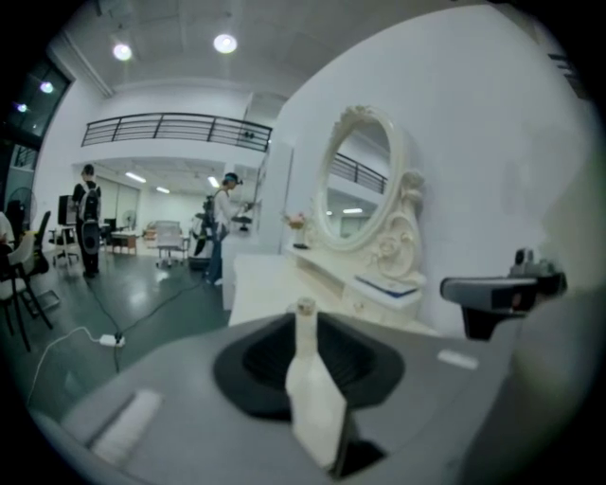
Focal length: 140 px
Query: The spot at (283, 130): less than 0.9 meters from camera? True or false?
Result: False.
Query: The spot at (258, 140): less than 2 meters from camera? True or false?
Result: False.
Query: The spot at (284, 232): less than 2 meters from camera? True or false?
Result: True.
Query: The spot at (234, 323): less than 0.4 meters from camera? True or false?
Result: True.
